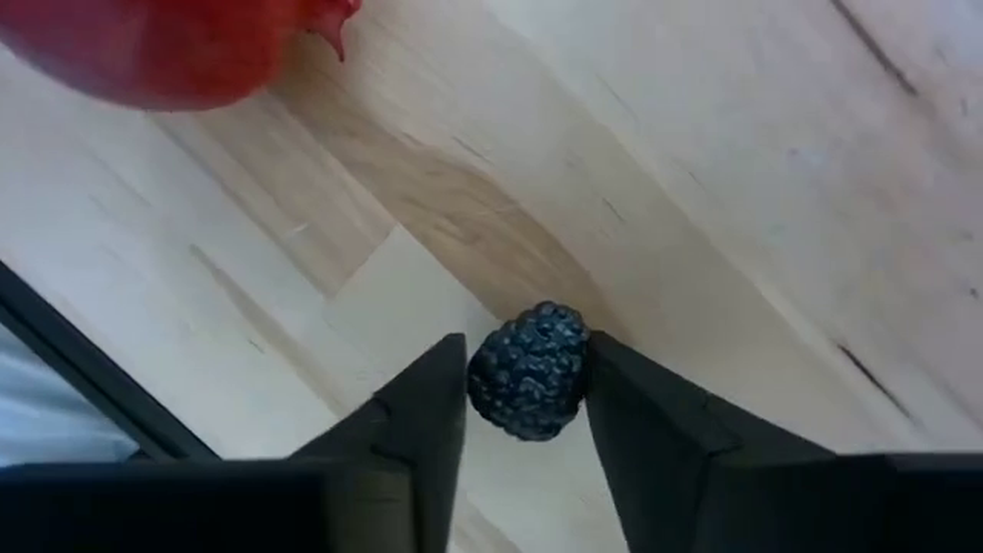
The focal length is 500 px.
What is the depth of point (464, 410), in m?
0.096
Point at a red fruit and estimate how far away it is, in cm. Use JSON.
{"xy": [169, 43], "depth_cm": 6.6}
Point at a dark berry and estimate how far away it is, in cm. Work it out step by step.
Location: (529, 370)
Edge pixels: (502, 429), (563, 306)
Apparent span = √((563 − 502)² + (429 − 306)²) = 137 px
Real span ≈ 2.7 cm
Distance = focal length × real span / apparent span = 500 × 2.7 / 137 = 9.9 cm
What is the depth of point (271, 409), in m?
0.131
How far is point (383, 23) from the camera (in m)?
0.091
